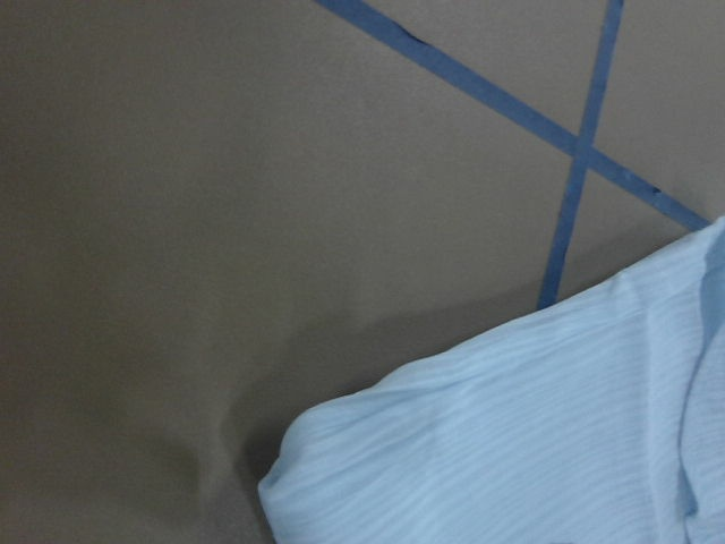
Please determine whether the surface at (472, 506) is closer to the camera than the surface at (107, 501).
Nope.
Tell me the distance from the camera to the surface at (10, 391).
Depth: 13.7 cm.
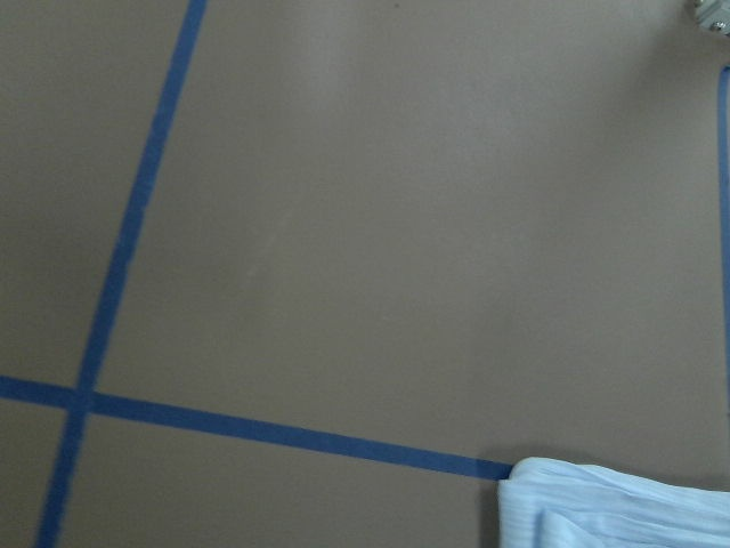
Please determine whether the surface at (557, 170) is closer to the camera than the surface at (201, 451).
Nope.
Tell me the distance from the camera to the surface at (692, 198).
Depth: 39.3 cm.
